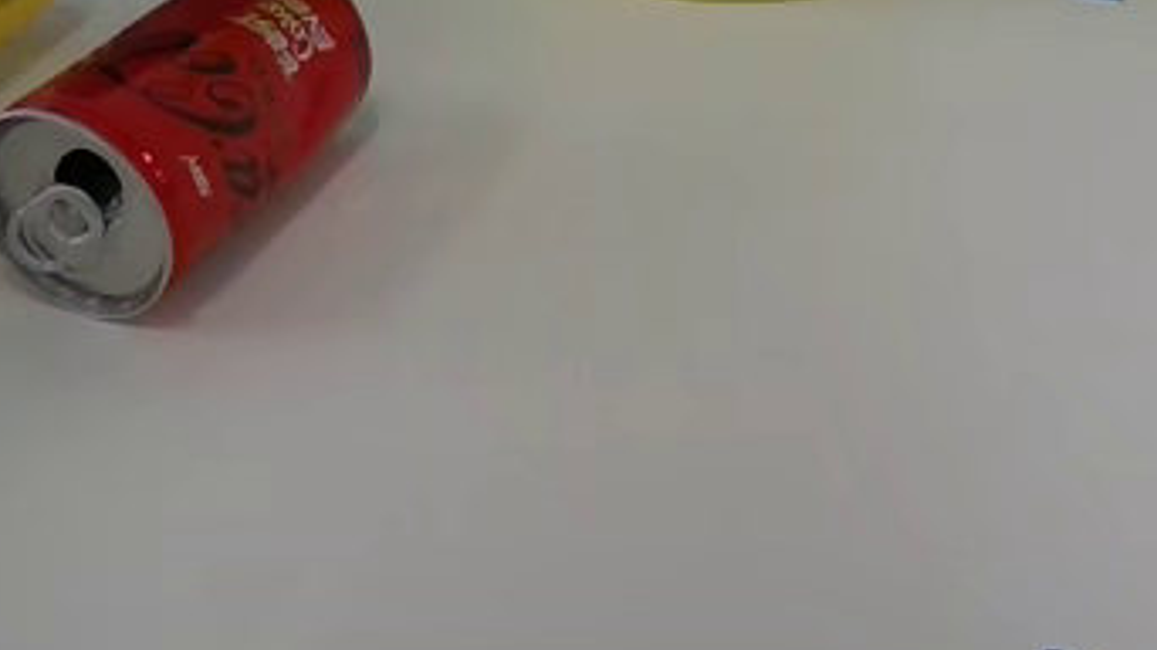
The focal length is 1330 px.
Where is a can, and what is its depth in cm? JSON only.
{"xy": [174, 123], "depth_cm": 29.0}
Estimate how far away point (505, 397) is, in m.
0.29
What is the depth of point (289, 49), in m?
0.33
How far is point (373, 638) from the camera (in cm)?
23.8
